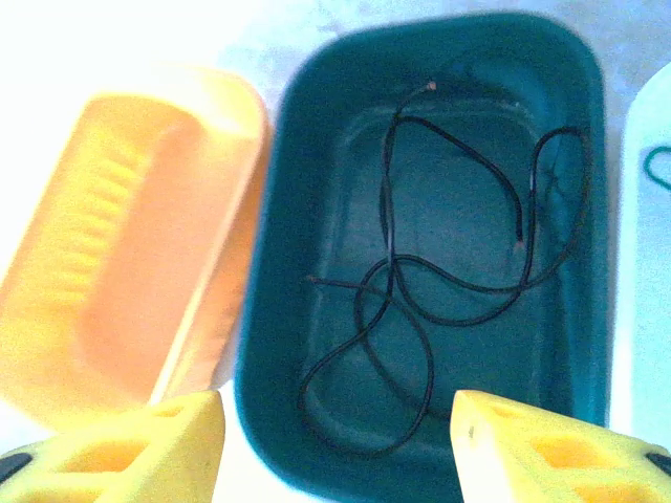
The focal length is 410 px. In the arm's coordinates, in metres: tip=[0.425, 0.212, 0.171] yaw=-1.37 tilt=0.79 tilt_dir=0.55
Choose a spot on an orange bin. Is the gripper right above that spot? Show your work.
Orange bin: at (122, 290)
Spot straight below the gripper: (426, 387)
Gap right in the picture ≈ -0.231 m
Gap up in the picture ≈ 0.072 m
Picture right, in the arm's axes = (cos(yaw), sin(yaw)) = (cos(-1.37), sin(-1.37)) = (0.199, -0.980)
Picture up, in the arm's axes = (-sin(yaw), cos(yaw)) = (0.980, 0.199)
Move = gap right × picture right + gap up × picture up = -0.231 × (0.199, -0.980) + 0.072 × (0.980, 0.199) = (0.025, 0.241) m
Goal = tip + move = (0.425, 0.212) + (0.025, 0.241) = (0.450, 0.453) m
Distance to move = √(0.025² + 0.241²) = 0.242 m
Lined up (within 0.02 m)? 0.242 ≥ 0.02, so no
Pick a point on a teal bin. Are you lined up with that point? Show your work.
Teal bin: at (516, 78)
Spot straight below the gripper: (426, 387)
Gap right in the picture ≈ 0.066 m
Gap up in the picture ≈ 0.169 m
Picture right, in the arm's axes = (cos(yaw), sin(yaw)) = (cos(-1.37), sin(-1.37)) = (0.199, -0.980)
Picture up, in the arm's axes = (-sin(yaw), cos(yaw)) = (0.980, 0.199)
Move = gap right × picture right + gap up × picture up = 0.066 × (0.199, -0.980) + 0.169 × (0.980, 0.199) = (0.179, -0.031) m
Goal = tip + move = (0.425, 0.212) + (0.179, -0.031) = (0.604, 0.181) m
Distance to move = √(0.179² + (-0.031)²) = 0.182 m
Lined up (within 0.02 m)? 0.182 ≥ 0.02, so no
